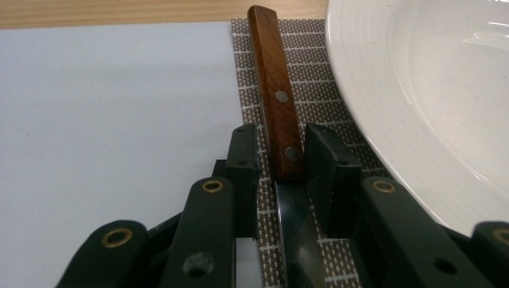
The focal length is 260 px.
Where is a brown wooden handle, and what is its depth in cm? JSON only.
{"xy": [276, 101], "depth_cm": 10.2}
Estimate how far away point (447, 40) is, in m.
0.142
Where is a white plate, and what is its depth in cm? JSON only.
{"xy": [433, 90], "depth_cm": 12.7}
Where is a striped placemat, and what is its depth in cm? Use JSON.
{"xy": [312, 84], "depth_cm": 13.5}
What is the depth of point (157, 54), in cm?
14.3
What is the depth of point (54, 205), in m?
0.101
